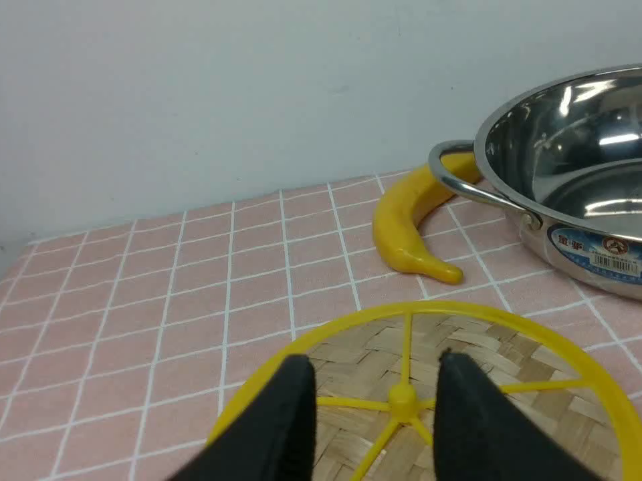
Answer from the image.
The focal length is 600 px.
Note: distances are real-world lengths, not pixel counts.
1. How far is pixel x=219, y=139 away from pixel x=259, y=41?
About 8.8 centimeters apart.
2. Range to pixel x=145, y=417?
I'd estimate 34.8 centimeters.
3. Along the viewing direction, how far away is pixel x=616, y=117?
I'd say 46.5 centimeters.
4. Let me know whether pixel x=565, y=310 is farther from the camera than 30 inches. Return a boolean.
false
